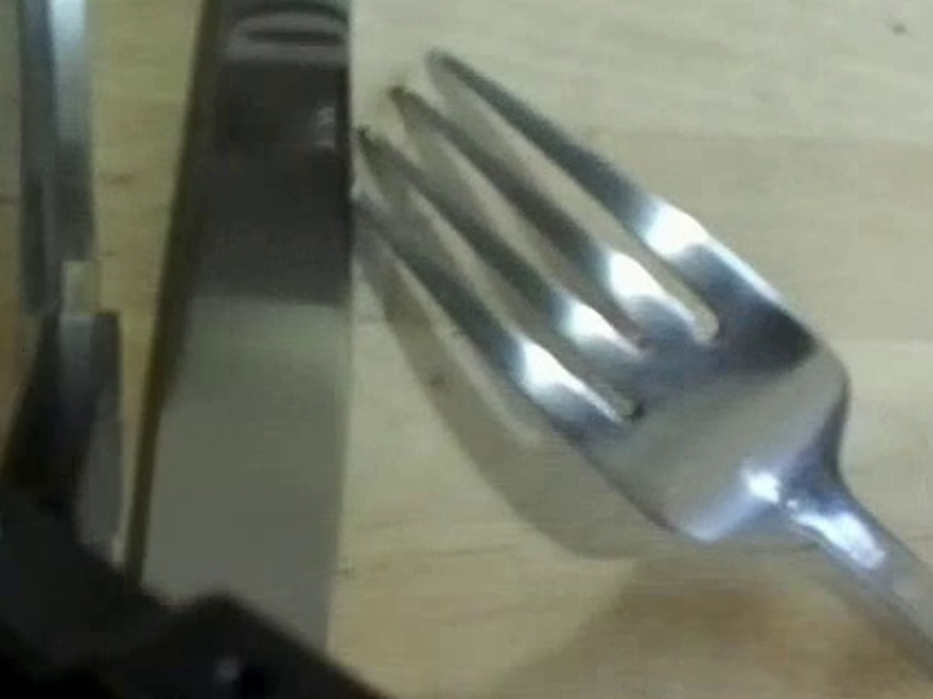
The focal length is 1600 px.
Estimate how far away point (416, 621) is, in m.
0.192
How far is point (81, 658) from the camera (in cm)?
9.3
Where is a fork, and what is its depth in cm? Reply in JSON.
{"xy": [660, 354], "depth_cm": 17.5}
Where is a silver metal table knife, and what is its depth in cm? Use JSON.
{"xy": [243, 459], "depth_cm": 18.0}
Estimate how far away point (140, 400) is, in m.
0.180
